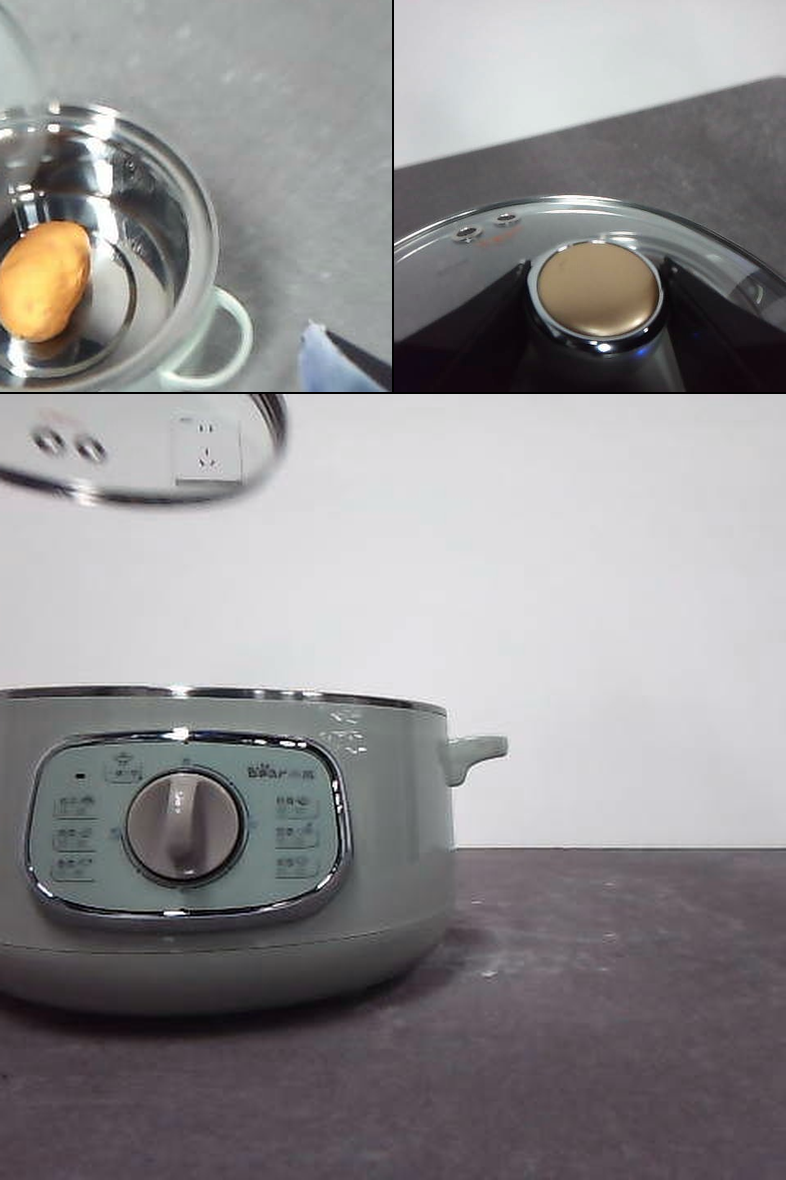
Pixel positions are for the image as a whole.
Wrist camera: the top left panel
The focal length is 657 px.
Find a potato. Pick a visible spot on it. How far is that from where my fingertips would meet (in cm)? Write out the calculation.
Where the fingertips would meet: pixel (108, 338), depth ≈ 13.4 cm
Potato: pixel (41, 281), depth ≈ 46.0 cm
Ahead = object depth - fingertip depth = 46.0 - 13.4 = 32.6 cm
Right of the fingertips ≈ -4.7 cm
Down from the fingertips ≈ 2.3 cm
Straight-line distance = √(ahead² + right² + down²) = √(32.6² + (-4.7)² + 2.3²) = 33.0 cm
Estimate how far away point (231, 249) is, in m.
0.589
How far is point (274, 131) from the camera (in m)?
0.662
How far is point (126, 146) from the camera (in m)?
0.484
